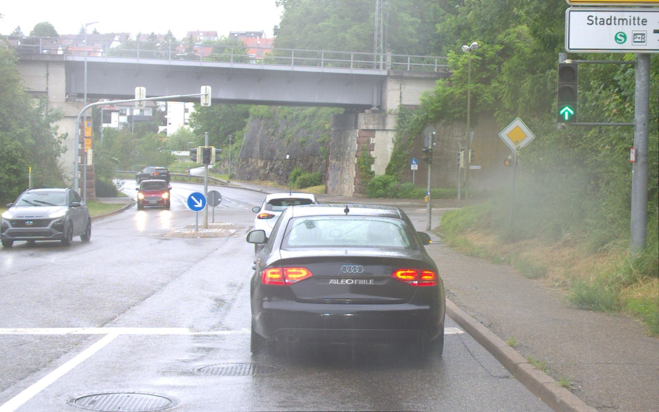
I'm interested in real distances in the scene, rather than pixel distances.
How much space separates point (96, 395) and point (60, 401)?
375 mm

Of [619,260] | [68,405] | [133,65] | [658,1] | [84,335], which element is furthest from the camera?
[133,65]

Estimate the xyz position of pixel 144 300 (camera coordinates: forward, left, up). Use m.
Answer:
(16.23, 2.53, -1.36)

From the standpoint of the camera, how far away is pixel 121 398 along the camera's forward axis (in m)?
8.58

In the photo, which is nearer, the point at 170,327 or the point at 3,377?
the point at 3,377

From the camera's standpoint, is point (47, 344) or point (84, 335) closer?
point (47, 344)

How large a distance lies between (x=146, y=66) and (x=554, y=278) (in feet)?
183

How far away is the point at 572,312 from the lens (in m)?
14.4

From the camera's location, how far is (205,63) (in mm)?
72511

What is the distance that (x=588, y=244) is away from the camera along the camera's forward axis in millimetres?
21403

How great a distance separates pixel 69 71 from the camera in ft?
233

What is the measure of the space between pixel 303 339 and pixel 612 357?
2783 mm

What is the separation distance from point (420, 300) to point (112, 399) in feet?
8.73

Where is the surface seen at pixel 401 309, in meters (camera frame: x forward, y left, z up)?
(9.73, -0.61, -0.88)

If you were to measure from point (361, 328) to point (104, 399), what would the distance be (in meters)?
2.24

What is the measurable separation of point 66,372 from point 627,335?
18.7ft

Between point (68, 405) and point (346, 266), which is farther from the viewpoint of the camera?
point (346, 266)

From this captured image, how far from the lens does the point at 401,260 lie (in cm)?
981

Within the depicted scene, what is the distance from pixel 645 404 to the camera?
8.04m

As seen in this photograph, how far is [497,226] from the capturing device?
3203 centimetres

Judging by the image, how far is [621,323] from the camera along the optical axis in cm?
1324

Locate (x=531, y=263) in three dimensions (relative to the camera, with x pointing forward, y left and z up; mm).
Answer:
(21508, -3740, -1116)

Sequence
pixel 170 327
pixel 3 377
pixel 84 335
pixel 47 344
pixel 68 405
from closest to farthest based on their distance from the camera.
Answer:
pixel 68 405 → pixel 3 377 → pixel 47 344 → pixel 84 335 → pixel 170 327
